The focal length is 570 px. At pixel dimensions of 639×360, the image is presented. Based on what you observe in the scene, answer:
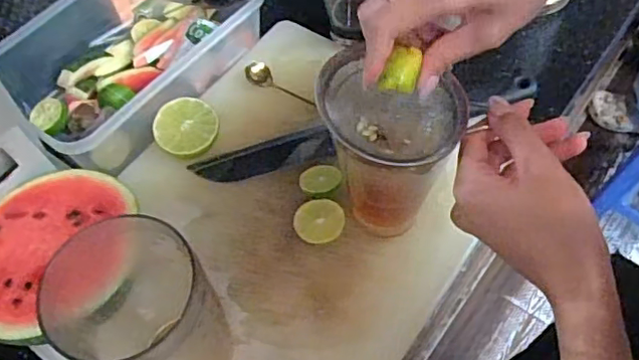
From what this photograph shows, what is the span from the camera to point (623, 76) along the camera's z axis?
1.578 metres

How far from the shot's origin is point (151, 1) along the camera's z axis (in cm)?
65.8

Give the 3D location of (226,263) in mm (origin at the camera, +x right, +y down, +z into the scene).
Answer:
(-77, 70, 476)

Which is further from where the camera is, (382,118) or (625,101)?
(625,101)

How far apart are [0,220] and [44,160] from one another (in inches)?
2.28

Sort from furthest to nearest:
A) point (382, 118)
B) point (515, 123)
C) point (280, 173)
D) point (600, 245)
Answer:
point (280, 173), point (382, 118), point (515, 123), point (600, 245)

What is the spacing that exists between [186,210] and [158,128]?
77mm

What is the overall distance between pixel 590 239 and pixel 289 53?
0.375 m

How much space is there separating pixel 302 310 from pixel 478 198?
0.185 meters

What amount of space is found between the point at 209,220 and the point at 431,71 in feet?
0.802

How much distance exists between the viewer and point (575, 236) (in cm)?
30.6

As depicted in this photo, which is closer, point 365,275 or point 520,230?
point 520,230

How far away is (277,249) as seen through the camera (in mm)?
480

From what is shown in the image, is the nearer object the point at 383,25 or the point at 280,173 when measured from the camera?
the point at 383,25

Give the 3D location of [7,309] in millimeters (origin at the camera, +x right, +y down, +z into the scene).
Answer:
(-208, 86, 381)

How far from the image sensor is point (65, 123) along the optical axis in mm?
565

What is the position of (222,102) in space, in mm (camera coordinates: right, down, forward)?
(-95, -77, 563)

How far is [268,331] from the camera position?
1.457 feet

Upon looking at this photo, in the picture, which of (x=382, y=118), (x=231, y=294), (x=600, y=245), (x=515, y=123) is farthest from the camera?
(x=231, y=294)

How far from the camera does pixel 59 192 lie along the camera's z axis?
0.443 m

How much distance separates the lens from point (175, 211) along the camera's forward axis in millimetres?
504

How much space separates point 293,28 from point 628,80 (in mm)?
1279

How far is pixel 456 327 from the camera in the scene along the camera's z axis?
50.80 inches
